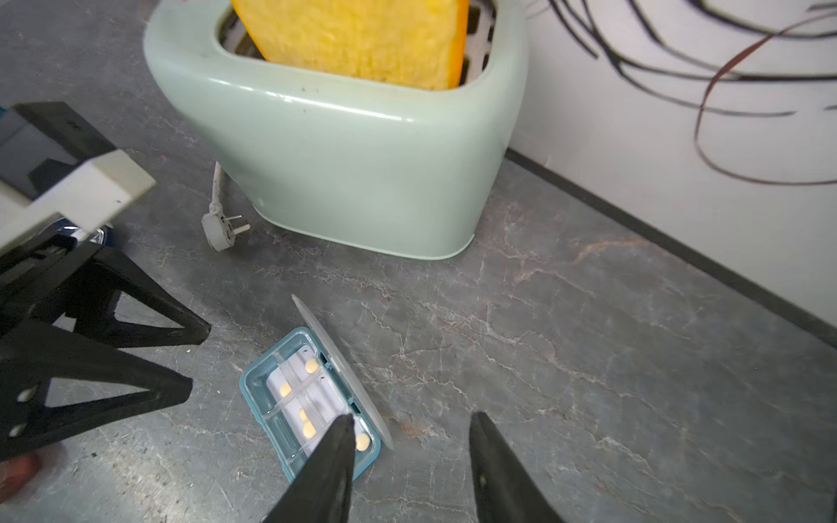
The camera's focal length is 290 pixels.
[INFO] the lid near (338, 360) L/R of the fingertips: left
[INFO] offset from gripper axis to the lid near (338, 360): left: 5.9 cm and down: 8.2 cm
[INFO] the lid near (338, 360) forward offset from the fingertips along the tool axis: 11.1 cm
